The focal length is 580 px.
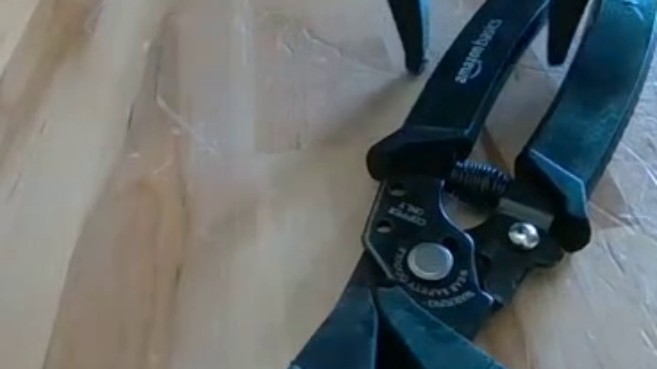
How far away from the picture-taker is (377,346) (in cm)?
8.3

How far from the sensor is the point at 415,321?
88 millimetres

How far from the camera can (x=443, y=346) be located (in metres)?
0.079

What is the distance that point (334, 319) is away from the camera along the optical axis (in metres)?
0.089

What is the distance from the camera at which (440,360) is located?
73mm
